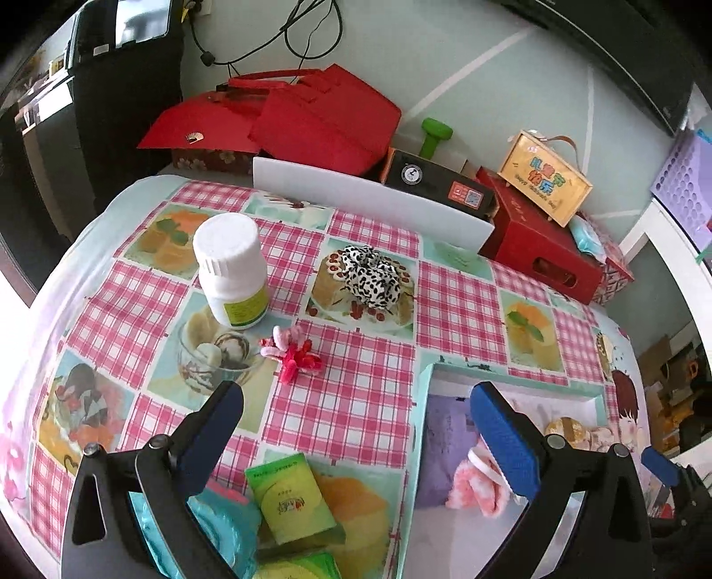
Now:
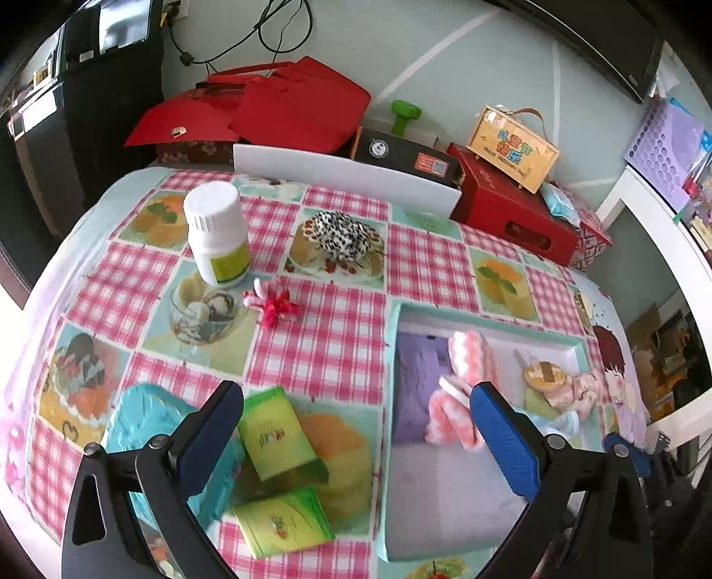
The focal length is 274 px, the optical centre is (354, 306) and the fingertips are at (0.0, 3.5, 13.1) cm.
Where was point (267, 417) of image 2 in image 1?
[286, 485]
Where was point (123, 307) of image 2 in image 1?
[127, 340]
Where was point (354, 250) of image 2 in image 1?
[385, 299]
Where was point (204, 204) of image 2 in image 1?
[217, 244]
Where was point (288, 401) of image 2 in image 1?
[309, 469]
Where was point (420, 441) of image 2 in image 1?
[441, 506]
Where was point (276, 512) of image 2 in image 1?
[291, 573]
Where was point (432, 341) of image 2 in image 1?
[461, 403]
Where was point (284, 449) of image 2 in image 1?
[303, 517]
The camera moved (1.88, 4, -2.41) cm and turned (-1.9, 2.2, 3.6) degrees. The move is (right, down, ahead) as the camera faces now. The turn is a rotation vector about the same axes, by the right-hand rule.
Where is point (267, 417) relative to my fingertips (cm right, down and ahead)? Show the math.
Match in image 1: (286, 485)
Lens distortion: too large to triangulate
Depth ≈ 18.1 cm
Right of the camera ≈ -6.4 cm
Down from the camera ≈ 8.1 cm
Offset = (right, down, depth) − fingertips = (-6.4, 8.1, 18.1) − (0.0, 3.5, 13.1) = (-6.4, 4.6, 5.0) cm
Between the fingers? no
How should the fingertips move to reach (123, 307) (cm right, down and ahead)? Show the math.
Match in image 1: (127, 340)
Lens distortion: too large to triangulate
Depth ≈ 21.4 cm
Right of the camera ≈ -24.6 cm
Down from the camera ≈ 0.1 cm
Offset = (right, down, depth) − fingertips = (-24.6, 0.1, 21.4) − (0.0, 3.5, 13.1) = (-24.6, -3.4, 8.3) cm
Between the fingers? no
